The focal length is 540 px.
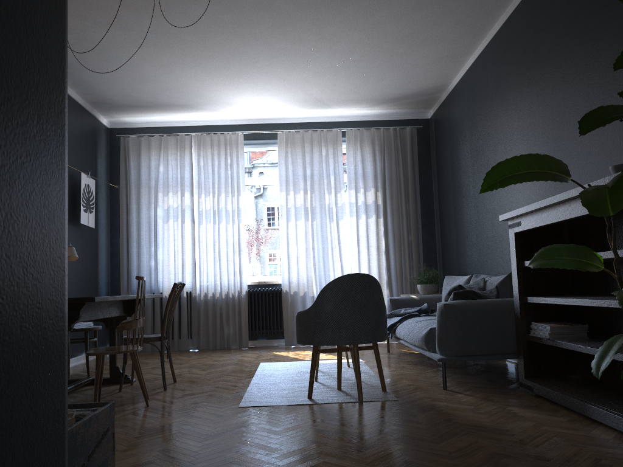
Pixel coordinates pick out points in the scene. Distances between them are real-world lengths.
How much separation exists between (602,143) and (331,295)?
6.18 ft

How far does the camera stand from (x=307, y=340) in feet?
11.5

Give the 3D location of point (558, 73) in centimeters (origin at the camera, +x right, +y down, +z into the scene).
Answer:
(172, -117, 375)

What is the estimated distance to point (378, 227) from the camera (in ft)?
22.7

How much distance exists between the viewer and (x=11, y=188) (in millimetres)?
1214

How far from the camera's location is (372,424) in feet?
9.32

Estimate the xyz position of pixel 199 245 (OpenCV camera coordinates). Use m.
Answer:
(-1.42, 0.04, 6.84)

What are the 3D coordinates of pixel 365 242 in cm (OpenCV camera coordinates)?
(69, 1, 695)

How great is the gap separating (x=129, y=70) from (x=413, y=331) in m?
3.81

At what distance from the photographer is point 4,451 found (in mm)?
1148

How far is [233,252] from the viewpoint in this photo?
6.87m

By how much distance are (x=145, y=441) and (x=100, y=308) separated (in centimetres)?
151

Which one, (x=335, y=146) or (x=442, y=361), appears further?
(x=335, y=146)

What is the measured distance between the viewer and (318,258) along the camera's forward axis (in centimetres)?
688

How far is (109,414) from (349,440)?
1127mm

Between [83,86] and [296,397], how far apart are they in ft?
14.0

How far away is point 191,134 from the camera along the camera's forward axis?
7.00 meters

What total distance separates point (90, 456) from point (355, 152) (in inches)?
224

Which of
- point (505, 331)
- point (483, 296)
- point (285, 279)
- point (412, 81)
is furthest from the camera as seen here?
point (285, 279)

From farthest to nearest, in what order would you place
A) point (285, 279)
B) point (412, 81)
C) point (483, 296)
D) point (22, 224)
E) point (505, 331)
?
1. point (285, 279)
2. point (412, 81)
3. point (483, 296)
4. point (505, 331)
5. point (22, 224)

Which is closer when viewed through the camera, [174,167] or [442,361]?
[442,361]

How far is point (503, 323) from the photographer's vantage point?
143 inches

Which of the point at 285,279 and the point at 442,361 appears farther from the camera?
the point at 285,279
